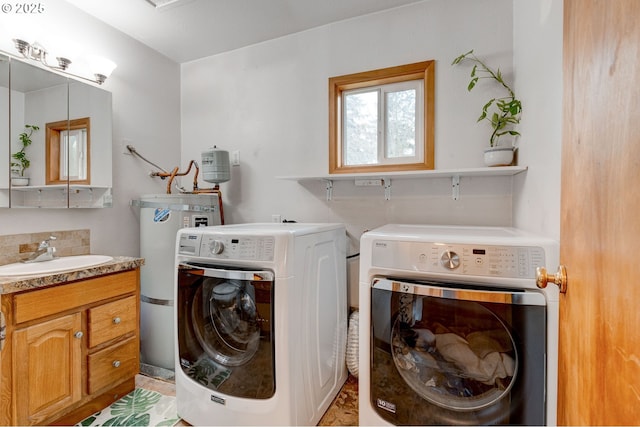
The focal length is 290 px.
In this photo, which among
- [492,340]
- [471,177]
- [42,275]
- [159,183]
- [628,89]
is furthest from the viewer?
[159,183]

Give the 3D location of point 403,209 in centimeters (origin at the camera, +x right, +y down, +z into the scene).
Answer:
(57, -3, 200)

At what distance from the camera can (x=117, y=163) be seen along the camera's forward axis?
2.19 metres

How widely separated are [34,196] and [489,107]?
276 centimetres

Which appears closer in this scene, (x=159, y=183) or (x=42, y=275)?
(x=42, y=275)

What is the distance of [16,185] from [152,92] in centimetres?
122

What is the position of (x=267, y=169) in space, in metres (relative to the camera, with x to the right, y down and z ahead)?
(-0.43, -0.36, 2.40)

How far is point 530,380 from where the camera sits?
987 mm

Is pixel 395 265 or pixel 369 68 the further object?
pixel 369 68

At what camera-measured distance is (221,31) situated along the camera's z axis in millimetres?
2252

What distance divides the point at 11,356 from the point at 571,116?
216cm

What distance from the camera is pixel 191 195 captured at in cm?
217

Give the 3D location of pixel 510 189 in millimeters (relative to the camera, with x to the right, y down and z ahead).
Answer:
(1152, -145, 1783)

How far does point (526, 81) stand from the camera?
4.85 feet

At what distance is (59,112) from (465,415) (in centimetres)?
267

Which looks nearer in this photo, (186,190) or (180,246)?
(180,246)

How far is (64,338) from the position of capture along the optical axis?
4.83 ft

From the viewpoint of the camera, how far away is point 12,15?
167 centimetres

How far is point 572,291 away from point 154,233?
7.47 feet

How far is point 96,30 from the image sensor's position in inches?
81.1

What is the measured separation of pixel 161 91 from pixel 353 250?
6.97 feet

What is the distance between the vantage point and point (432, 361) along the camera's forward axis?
1133 millimetres

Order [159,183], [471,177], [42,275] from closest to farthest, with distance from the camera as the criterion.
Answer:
[42,275] → [471,177] → [159,183]
